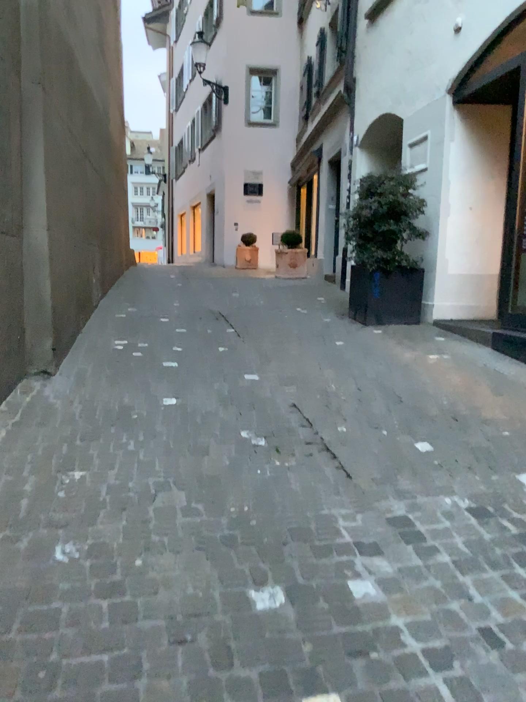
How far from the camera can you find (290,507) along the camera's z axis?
7.93ft

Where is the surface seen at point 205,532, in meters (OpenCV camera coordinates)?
(-0.21, 0.71, 2.17)

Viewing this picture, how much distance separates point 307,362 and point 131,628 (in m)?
3.18

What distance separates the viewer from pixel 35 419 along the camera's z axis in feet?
10.3

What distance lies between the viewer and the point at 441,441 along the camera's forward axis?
123 inches

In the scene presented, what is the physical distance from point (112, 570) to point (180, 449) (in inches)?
39.9

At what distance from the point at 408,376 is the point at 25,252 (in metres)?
2.77

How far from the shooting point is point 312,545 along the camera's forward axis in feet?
7.05

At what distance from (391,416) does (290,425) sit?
0.64 metres

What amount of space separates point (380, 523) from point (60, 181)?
335cm

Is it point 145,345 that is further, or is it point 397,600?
point 145,345

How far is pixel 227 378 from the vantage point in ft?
13.6

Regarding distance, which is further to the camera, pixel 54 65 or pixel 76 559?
pixel 54 65

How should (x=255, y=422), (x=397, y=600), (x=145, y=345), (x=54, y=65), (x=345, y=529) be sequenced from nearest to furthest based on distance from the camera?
(x=397, y=600)
(x=345, y=529)
(x=255, y=422)
(x=54, y=65)
(x=145, y=345)

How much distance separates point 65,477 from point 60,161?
2.66 meters

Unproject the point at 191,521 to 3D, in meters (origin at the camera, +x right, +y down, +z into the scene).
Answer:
(-0.27, 0.68, 2.24)

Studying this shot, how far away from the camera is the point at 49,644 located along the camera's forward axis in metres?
1.58

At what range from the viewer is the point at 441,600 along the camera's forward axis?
1895mm

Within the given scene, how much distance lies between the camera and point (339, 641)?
1.68 m

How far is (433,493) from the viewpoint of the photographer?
2580 mm

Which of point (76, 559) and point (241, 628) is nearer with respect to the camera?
point (241, 628)

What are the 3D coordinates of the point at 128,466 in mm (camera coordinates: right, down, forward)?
(-607, 560, 2646)

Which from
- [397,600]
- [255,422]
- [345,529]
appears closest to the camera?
[397,600]
